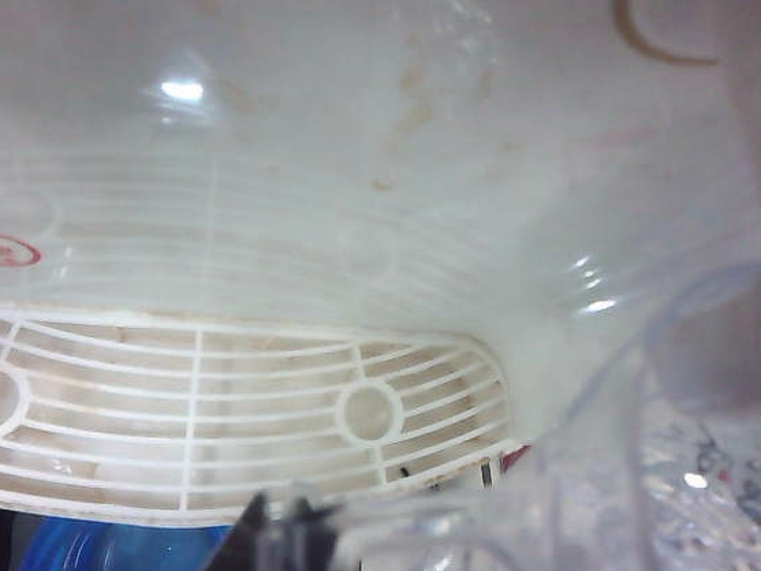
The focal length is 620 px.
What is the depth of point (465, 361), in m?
0.228
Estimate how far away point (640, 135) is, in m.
0.099
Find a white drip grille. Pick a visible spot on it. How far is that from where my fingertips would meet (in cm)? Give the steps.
Where the fingertips would meet: at (274, 512), depth: about 9.5 cm
White drip grille: at (202, 413), depth: about 20.3 cm
Ahead = object depth - fingertip depth = 20.3 - 9.5 = 10.8 cm
Right of the fingertips: about -3.4 cm
Down from the fingertips: about 1.1 cm
Distance = sqrt(ahead^2 + right^2 + down^2) = sqrt(10.8^2 + (-3.4)^2 + 1.1^2) = 11.4 cm
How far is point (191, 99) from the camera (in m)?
0.093
